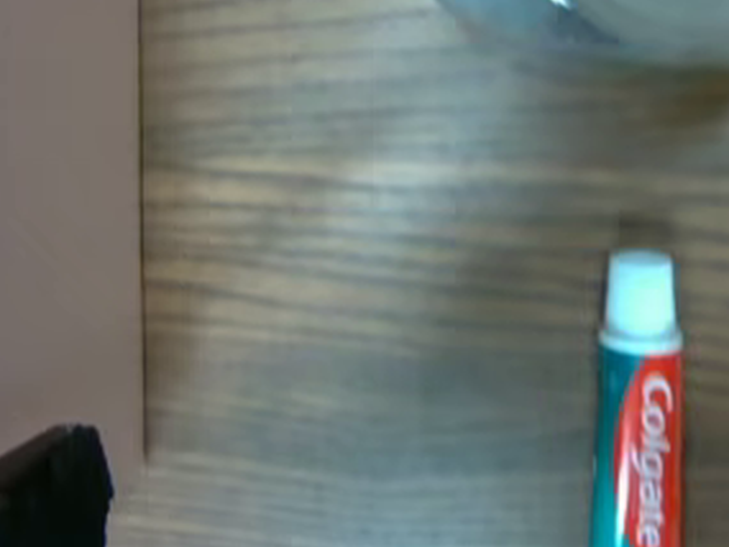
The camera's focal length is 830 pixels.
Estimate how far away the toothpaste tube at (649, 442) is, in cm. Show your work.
Actual size ≈ 2.3 cm
Opposite edges: (594, 442), (684, 442)
Apparent size = 684 - 594 = 90 px
Depth = focal length × actual size / apparent size = 830 × 2.3 / 90 = 21.2 cm
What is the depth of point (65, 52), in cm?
19.6
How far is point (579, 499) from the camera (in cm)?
23.3
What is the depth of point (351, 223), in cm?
23.4
